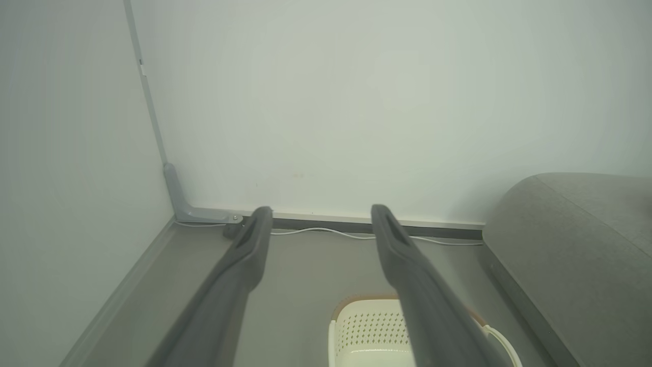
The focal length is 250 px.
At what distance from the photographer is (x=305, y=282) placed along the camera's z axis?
66.7 centimetres

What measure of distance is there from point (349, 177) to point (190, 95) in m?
0.48

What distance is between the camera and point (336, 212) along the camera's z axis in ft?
2.71

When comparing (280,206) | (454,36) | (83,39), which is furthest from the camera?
(280,206)

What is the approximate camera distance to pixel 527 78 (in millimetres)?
597

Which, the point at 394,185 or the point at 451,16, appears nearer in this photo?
the point at 451,16

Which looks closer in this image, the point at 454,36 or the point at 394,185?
the point at 454,36

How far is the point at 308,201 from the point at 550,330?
0.66 m

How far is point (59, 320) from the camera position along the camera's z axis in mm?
398

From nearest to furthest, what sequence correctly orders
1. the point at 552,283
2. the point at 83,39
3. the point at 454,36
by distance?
the point at 83,39 → the point at 552,283 → the point at 454,36

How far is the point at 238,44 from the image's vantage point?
556mm

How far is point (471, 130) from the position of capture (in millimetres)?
674

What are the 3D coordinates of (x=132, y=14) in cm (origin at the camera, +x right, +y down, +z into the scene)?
(-42.9, -39.6, 50.6)

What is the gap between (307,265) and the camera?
0.72 m

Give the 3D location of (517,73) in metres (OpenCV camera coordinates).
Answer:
(0.465, -0.302, 0.592)

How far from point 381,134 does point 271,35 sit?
359 mm

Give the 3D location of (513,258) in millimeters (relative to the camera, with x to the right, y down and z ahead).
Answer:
(450, 155, 594)

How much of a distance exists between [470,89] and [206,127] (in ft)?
2.28

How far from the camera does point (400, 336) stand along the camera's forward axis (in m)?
0.52

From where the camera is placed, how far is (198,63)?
1.887 feet

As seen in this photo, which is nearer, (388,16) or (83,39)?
(83,39)

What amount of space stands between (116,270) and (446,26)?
0.92 metres

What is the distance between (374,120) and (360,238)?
388mm
